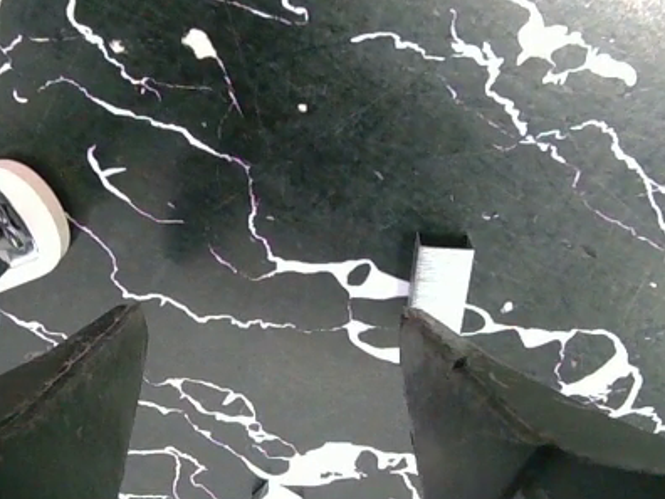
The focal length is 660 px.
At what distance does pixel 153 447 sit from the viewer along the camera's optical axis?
7.51 inches

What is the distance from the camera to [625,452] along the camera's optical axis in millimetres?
72

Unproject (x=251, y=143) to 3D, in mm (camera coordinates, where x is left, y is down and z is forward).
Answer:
(19, -24, 148)

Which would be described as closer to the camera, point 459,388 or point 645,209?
point 459,388

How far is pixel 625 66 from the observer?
0.14 meters

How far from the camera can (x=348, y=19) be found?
5.35 inches

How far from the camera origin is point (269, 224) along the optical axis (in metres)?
0.16

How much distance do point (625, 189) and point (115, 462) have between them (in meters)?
0.12

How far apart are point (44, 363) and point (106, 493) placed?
3.0 centimetres

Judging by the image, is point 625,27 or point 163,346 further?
point 163,346

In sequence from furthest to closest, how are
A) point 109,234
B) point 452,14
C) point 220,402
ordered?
point 220,402
point 109,234
point 452,14

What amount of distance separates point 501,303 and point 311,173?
0.06m

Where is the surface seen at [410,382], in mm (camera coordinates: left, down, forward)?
(-16, 28, 140)

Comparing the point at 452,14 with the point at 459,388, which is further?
the point at 452,14

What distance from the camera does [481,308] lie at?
16.7 centimetres

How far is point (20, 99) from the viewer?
0.474ft

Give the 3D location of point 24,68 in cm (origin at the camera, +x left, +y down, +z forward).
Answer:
(6.9, -4.1, 14.1)

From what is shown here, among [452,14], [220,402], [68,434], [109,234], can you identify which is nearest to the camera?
[68,434]

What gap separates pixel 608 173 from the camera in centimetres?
15.0

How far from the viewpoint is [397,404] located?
18.1 centimetres

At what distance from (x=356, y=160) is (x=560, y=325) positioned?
0.219ft

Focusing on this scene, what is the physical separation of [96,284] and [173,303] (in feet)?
0.07

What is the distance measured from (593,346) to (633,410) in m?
0.02
